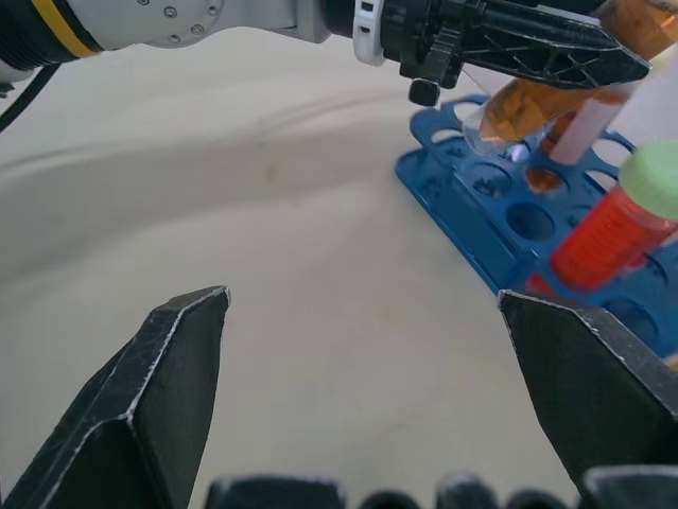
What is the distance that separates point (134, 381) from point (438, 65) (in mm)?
181

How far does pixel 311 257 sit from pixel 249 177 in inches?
2.98

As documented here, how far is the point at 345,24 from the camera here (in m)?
0.201

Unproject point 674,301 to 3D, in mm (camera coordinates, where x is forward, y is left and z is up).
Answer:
(226, -182, -26)

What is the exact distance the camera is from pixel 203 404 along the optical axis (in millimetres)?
81

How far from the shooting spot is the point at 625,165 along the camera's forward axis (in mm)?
166

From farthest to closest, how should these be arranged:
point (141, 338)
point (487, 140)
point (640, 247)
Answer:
point (487, 140) > point (640, 247) > point (141, 338)

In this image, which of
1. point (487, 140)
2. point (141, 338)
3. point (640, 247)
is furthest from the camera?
point (487, 140)

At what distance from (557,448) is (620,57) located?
0.514 feet

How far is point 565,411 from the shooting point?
0.254 feet

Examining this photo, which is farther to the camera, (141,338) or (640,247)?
(640,247)

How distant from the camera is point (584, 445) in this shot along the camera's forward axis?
7.3 centimetres

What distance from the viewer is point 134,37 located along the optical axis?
0.196 meters

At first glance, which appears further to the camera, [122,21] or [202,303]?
[122,21]

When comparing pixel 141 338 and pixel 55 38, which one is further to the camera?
pixel 55 38

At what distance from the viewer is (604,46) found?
161mm

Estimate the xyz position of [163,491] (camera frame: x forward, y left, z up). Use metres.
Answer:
(0.062, 0.026, -0.036)

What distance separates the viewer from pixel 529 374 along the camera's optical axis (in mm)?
90

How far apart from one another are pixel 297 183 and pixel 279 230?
43mm

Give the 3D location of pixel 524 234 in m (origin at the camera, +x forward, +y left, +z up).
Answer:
(0.241, -0.107, 0.011)

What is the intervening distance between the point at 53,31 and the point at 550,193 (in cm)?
27.8

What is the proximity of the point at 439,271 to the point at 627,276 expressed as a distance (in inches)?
4.02

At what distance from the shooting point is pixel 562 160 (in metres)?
0.271
